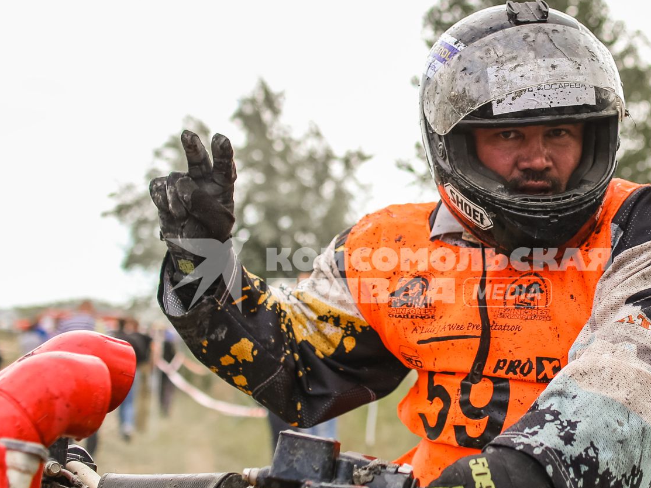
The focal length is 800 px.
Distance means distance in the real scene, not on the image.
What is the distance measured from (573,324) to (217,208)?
102 centimetres

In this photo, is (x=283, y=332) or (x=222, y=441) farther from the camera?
(x=222, y=441)

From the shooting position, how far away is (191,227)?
6.89 ft

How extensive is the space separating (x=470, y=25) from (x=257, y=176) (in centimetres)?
1647

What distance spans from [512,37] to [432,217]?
0.63 metres

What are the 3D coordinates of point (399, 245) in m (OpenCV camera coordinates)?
(0.24, 0.01, 2.56)

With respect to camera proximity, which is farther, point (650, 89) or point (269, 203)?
point (269, 203)

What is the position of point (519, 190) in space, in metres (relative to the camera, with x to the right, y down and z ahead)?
(0.56, -0.16, 2.28)

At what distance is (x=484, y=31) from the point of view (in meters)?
2.38

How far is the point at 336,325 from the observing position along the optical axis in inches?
101

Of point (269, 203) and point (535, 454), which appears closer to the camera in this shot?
point (535, 454)

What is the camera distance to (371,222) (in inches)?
105

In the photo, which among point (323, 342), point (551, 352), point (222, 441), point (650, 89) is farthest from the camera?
point (222, 441)

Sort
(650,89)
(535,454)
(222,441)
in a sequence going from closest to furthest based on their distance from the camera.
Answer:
(535,454)
(650,89)
(222,441)

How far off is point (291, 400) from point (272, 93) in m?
17.6

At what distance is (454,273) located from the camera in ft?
7.87

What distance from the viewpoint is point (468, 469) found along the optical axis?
1.44 m

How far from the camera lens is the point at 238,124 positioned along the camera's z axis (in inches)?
770

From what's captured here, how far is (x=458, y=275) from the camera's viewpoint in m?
2.39

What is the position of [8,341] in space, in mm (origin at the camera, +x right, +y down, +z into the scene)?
(-10316, 3209, 26805)

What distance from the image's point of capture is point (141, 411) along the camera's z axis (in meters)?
13.3

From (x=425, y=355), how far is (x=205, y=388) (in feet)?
62.6

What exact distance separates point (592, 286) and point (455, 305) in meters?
0.39
